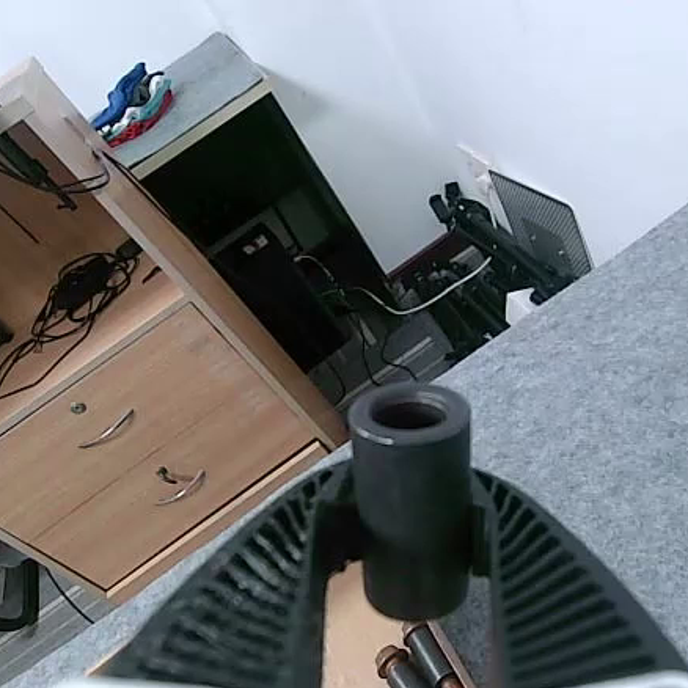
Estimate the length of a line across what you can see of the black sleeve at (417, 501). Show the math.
Physical span ≈ 2.0 cm
Edge pixels: (355, 508), (472, 495)
Span in pixels = sqrt((472 - 355)^2 + (508 - 495)^2) = 118 px
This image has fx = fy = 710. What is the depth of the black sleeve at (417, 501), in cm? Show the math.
Depth = focal length * physical span / span in pixels = 710 * 2.0 / 118 = 12.0 cm
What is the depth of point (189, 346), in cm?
115.8
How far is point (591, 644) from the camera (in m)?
0.088
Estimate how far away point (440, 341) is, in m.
1.581
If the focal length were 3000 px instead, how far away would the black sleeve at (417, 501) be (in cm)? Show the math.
Depth = focal length * physical span / span in pixels = 3000 * 2.0 / 118 = 50.8 cm
